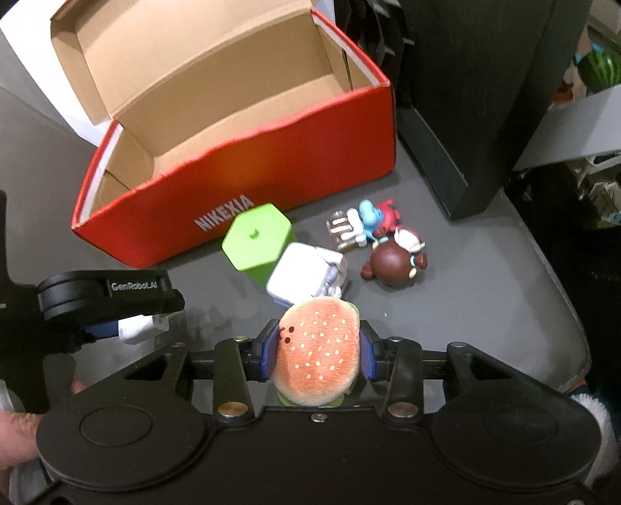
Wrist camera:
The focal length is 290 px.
**What's the distance from my viewpoint to the spot at pixel [476, 178]? Use millimeters.**
166 mm

**Can you tell if the spot at pixel [407, 46] is more than 400 mm away from the camera?**
no

**What's the camera's distance to the spot at pixel [423, 292]? Use millimeters.**
200 mm

**please estimate depth for the spot at pixel [498, 432]
Use millimeters.**
43 mm

**Report the depth value at the spot at pixel [174, 381]. Use millimeters.**
65 mm

**What's the spatial distance between the spot at pixel [476, 178] and the spot at pixel [264, 55]? Use millimeters.**
283 mm

**The spot at pixel [178, 332] and the spot at pixel [264, 55]: which one is nearer to the camera?**
the spot at pixel [178, 332]

